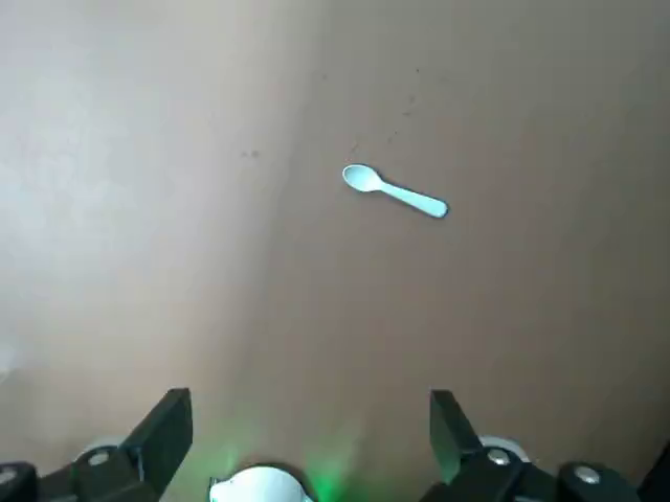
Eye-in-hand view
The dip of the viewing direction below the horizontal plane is 73°.
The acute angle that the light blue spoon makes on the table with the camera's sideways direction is 25°.
